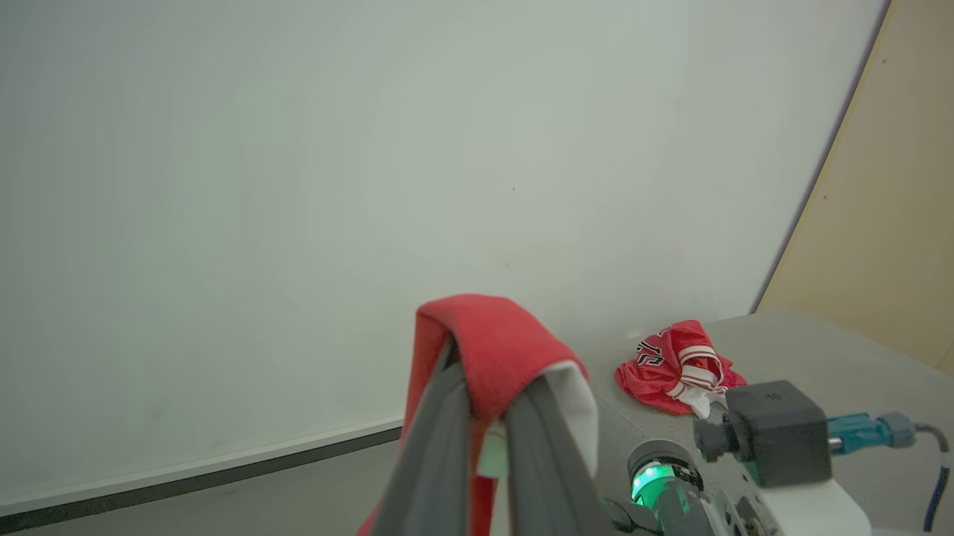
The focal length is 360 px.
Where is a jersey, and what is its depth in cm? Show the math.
Pixel: (674, 367)
Opposite edges: (643, 404), (712, 347)
Size in pixels = √((712 - 643)² + (404 - 347)²) = 89 px
Real size ≈ 13.3 cm
Depth = focal length × real size / size in pixels = 360 × 13.3 / 89 = 53.8 cm
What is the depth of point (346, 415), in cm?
76.0
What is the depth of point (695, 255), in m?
1.18
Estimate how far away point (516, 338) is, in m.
0.09
